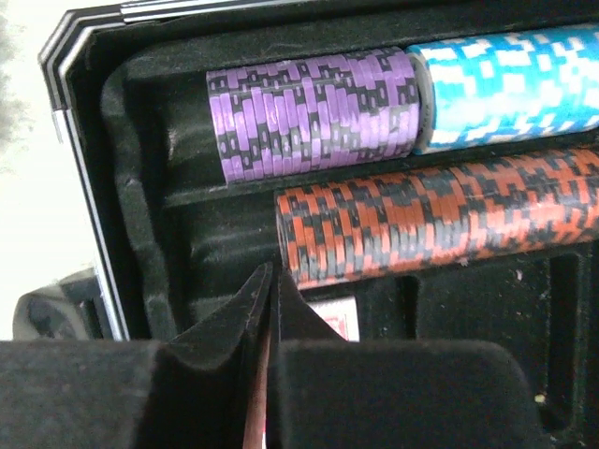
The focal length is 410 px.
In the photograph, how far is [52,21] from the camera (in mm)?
155

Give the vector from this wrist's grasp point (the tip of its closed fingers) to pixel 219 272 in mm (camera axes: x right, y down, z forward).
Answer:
(-24, 2, 22)

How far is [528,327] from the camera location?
0.208 metres

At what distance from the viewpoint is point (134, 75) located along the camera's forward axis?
0.131m

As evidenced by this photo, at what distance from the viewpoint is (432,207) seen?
146 millimetres

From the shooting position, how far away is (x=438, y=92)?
13.5 cm

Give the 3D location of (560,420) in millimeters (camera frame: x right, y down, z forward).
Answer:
(133, 100, 210)

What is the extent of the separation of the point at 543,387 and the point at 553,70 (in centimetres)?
16.6

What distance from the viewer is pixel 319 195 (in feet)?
0.482

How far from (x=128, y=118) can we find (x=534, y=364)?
22.5 cm

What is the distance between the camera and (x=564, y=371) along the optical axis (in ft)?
0.667

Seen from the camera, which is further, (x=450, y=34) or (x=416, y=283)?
(x=416, y=283)

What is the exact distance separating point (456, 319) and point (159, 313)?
14.0 centimetres

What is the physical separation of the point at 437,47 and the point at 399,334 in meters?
0.128

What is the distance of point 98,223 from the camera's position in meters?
0.128

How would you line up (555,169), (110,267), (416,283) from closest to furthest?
(110,267)
(555,169)
(416,283)

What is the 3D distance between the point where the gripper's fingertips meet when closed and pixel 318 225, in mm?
25

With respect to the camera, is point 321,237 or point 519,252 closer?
point 321,237

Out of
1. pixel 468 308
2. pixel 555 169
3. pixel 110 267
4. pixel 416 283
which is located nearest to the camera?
pixel 110 267

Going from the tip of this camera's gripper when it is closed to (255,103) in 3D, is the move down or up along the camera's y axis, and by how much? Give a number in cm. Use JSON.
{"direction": "up", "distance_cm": 5.6}

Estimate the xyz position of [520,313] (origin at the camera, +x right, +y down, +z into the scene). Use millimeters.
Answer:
(111, 45, 205)

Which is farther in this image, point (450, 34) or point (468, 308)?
point (468, 308)

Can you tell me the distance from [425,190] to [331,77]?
5.2 centimetres

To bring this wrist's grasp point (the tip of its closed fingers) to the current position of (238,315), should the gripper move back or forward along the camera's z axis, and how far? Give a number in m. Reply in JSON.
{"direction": "back", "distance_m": 0.055}

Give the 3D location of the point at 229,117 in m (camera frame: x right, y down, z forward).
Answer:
(-0.022, -0.034, 0.127)

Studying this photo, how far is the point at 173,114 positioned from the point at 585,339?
20.8 cm

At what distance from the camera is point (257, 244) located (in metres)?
0.176
